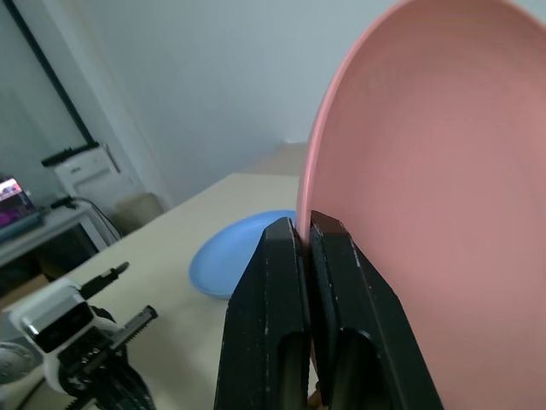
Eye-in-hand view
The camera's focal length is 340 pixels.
The distance from the point at [475, 133] to the pink plate near [435, 171] is three centimetres.
From the lens, the point at [88, 387] is about twenty-six centimetres away.
The pink plate near [435, 171] has a depth from the camera of thirteen centimetres.
The point at [529, 213] is at a depth of fifteen centimetres.
Of the two, the point at [92, 392] and the point at [320, 272], the one nearest the camera is the point at [320, 272].
